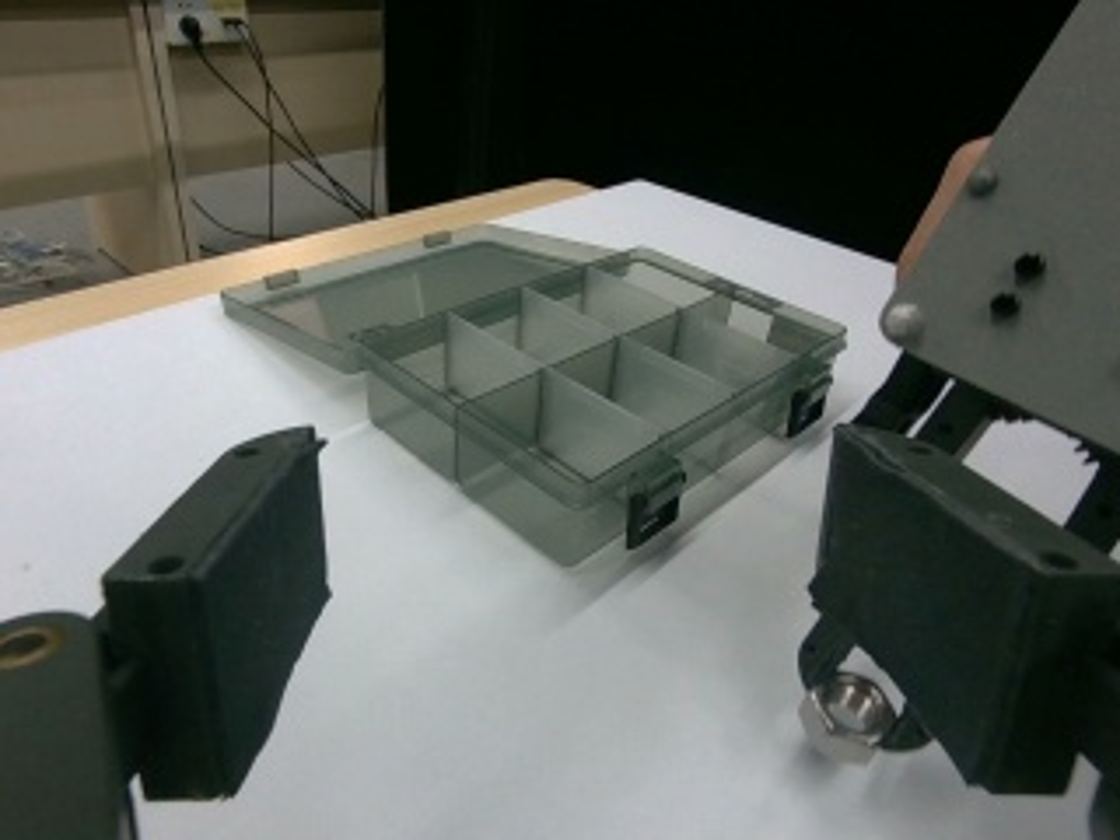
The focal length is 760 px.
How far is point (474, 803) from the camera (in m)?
0.202
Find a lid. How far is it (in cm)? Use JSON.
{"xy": [316, 306], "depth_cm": 43.1}
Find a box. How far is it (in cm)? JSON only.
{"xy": [582, 372], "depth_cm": 33.2}
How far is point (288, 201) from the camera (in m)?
2.343
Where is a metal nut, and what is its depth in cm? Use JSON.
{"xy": [845, 712], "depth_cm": 20.3}
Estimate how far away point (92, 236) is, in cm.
205.9
